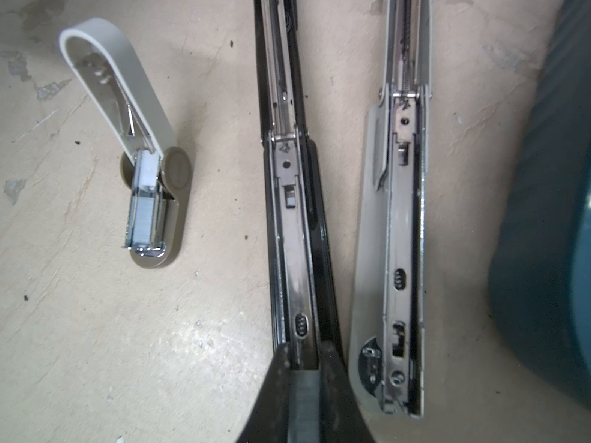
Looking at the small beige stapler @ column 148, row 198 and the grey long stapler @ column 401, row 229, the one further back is the small beige stapler.
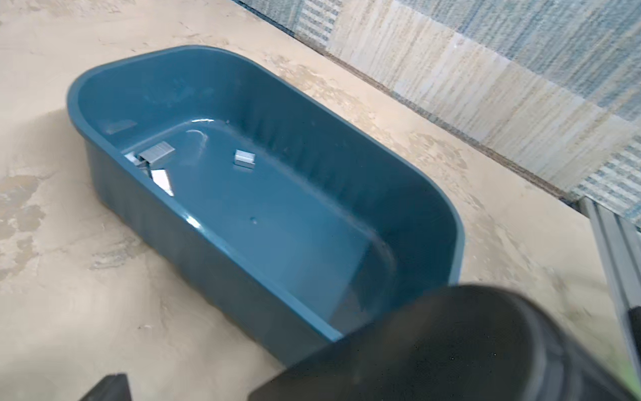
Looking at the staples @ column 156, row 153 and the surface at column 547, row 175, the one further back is the surface at column 547, row 175.
